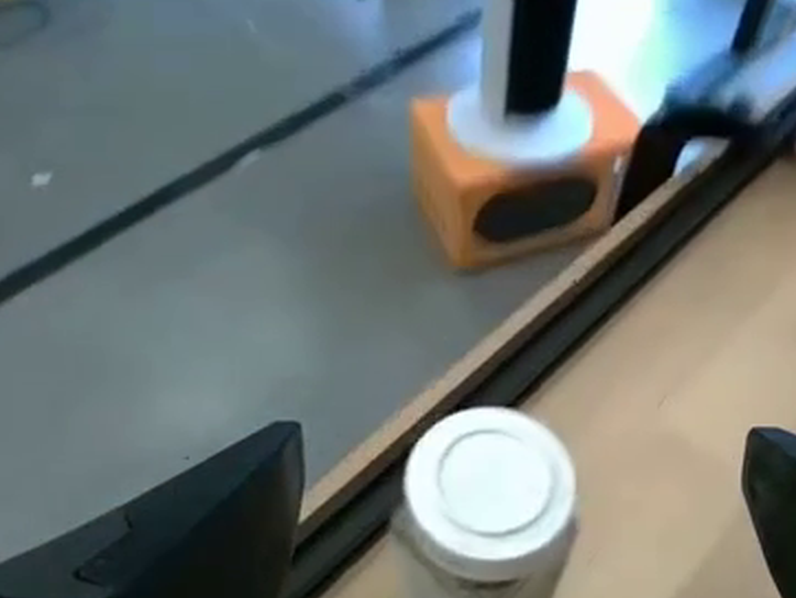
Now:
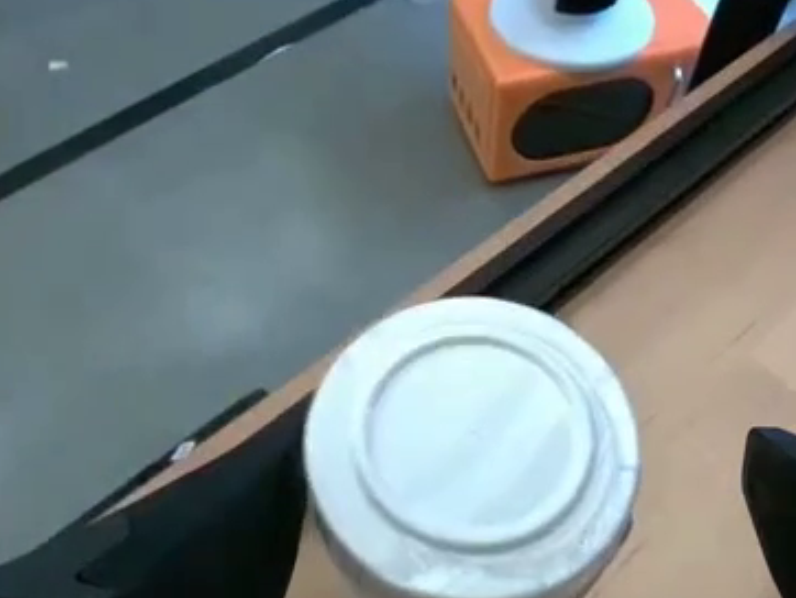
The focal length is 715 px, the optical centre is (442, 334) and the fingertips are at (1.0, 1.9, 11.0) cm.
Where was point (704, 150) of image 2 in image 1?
[626, 273]
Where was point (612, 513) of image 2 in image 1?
[565, 513]
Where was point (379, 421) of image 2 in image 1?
[442, 476]
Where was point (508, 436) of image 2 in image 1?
[508, 479]
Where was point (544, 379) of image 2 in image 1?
[525, 450]
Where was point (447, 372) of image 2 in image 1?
[473, 449]
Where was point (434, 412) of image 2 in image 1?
[470, 470]
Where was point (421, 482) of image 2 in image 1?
[466, 505]
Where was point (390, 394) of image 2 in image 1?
[446, 462]
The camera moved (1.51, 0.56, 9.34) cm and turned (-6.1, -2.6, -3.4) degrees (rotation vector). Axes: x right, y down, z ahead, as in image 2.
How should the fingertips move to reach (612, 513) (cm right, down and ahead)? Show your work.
Match in image 1: (565, 513)
Lens distortion: small
With the camera's turn undone = (565, 513) rotated by (6.1, 2.6, 3.4) degrees = (587, 443)
Parallax in y = 443 - 513 = -70 px
Pixels from centre = 443 - 334 = 109 px
Depth = (focal length × move down - pixels from centre × move ahead) / parallax = (715 × 0.56 - 109 × 9.34) / (-70) = (400.4 - 1018.06) / (-70) = -617.66 / (-70) = 8.8 cm
Right of the camera = (x - centre x) × depth / focal length = (612 - 442) × 8.8 / 715 = 2.1 cm
Down from the camera = (y - centre y) × depth / focal length = (513 - 334) × 8.8 / 715 = 2.2 cm
From the fingertips = (right, down, depth) - fingertips = (2.1, 2.2, 8.8) - (1.0, 1.9, 11.0) = (1.1, 0.3, -2.2) cm
Between the fingers? yes
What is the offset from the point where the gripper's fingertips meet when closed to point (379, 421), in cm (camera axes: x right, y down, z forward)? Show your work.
Match in image 1: (442, 476)
Lens distortion: small
With the camera's turn undone = (442, 476) rotated by (6.1, 2.6, 3.4) degrees = (468, 399)
Parallax in x = 468 - 379 = 89 px
Pixels from centre = 468 - 442 = 26 px
Depth = (focal length × move right - pixels from centre × move ahead) / parallax = (715 × 1.51 - 26 × 9.34) / 89 = (1079.65 - 242.84) / 89 = 836.81 / 89 = 9.4 cm
Right of the camera = (x - centre x) × depth / focal length = (379 - 442) × 9.4 / 715 = -0.8 cm
Down from the camera = (y - centre y) × depth / focal length = (421 - 334) × 9.4 / 715 = 1.1 cm
From the fingertips = (right, down, depth) - fingertips = (-0.8, 1.1, 9.4) - (1.0, 1.9, 11.0) = (-1.8, -0.8, -1.6) cm
Between the fingers? maybe
